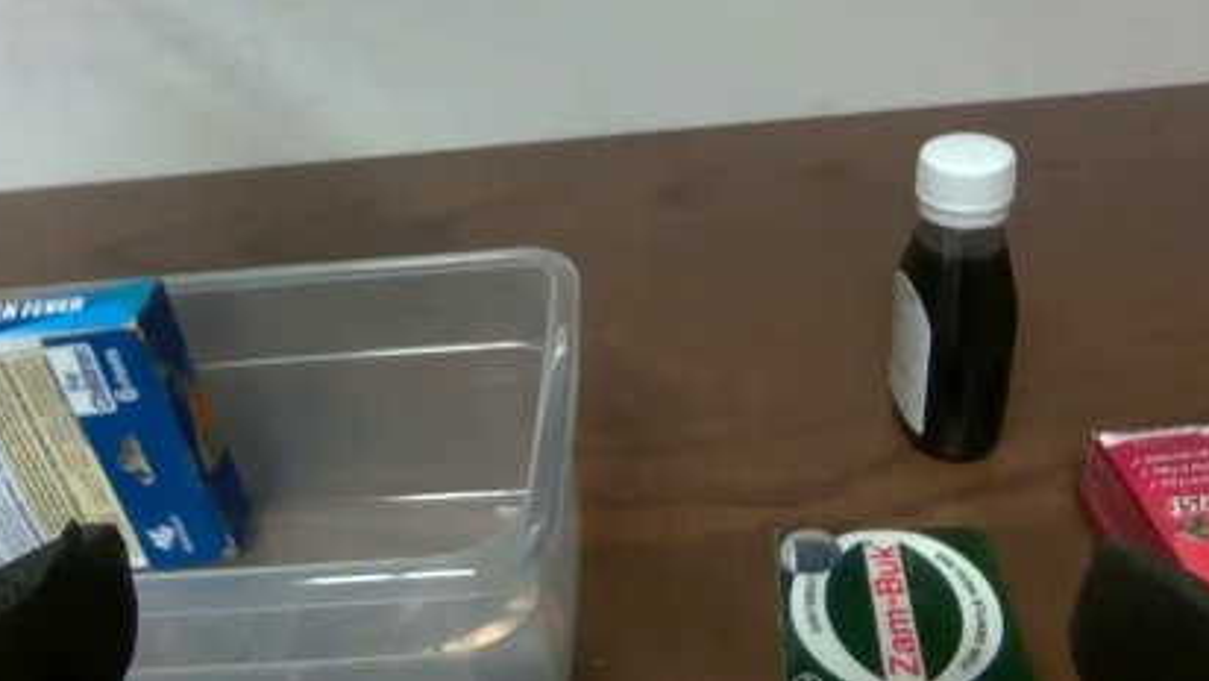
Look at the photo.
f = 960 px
Hey, how wide's the bottle @ (952, 318)?
About 0.038 meters.
Width of the white cap @ (966, 159) please.
About 0.028 meters.
Compute the norm of the vector from the container @ (353, 661) to the white cap @ (966, 159).
About 0.219 meters.
What's the range from the camera to the white cap @ (966, 159)?
About 0.289 meters.
